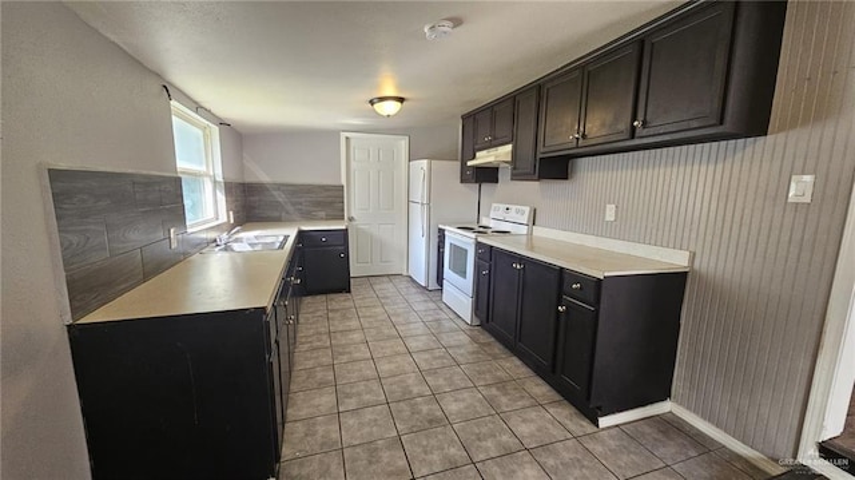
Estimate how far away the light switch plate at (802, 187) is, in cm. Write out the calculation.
Endpoints: (801, 174), (801, 203)
Real span ~ 12.3 cm
Span in pixels = 203 - 174 = 29 px
Focal length ~ 350 px
Depth = focal length * real span / span in pixels = 350 * 12.3 / 29 = 148.4 cm
